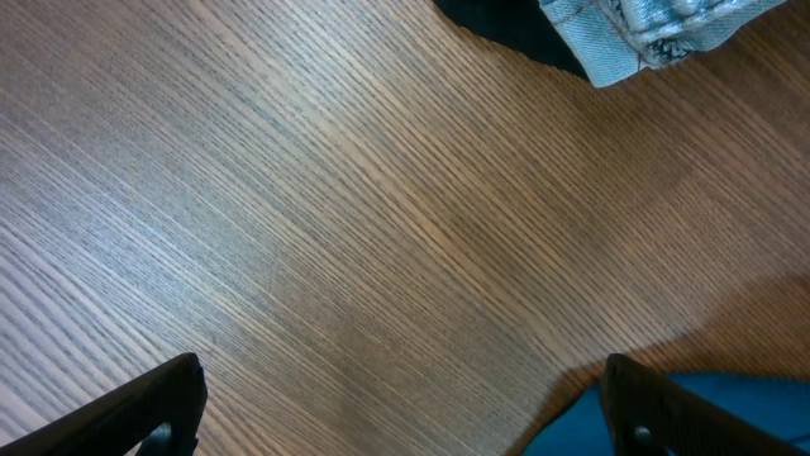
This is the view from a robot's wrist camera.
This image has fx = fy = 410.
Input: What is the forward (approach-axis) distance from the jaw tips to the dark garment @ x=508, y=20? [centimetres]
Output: approximately 10.2 cm
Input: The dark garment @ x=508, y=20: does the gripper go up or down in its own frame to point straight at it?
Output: up
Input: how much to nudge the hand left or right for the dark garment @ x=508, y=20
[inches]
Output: right 1.5 in
